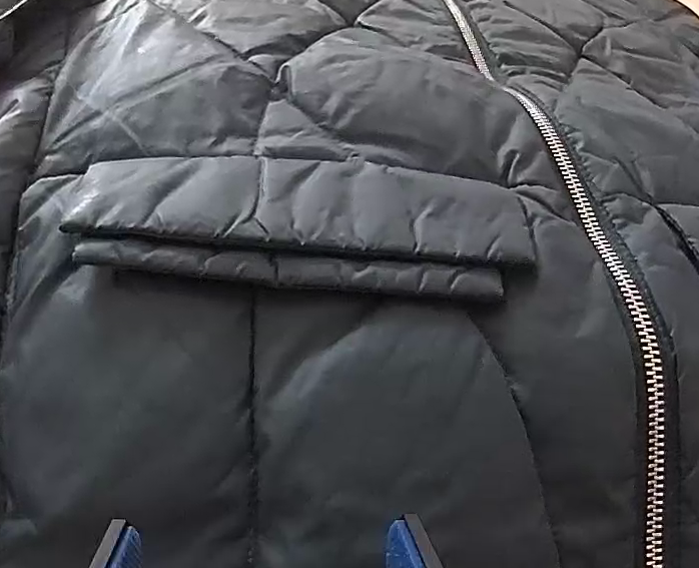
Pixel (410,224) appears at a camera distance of 0.187 m.
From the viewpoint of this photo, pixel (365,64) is 0.250 m away.
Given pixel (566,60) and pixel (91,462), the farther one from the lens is pixel (566,60).
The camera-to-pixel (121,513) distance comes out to 0.131 m.
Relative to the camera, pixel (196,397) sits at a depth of 0.150 m.
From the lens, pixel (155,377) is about 0.151 m away.
